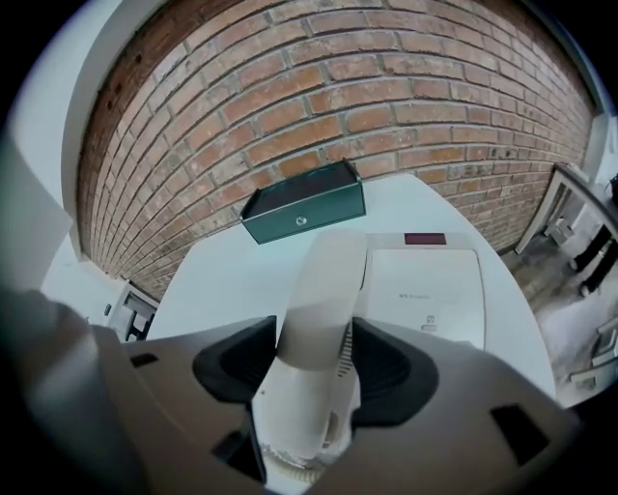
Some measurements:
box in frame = Yes
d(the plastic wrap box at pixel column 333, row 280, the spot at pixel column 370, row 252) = Can't see any plastic wrap box
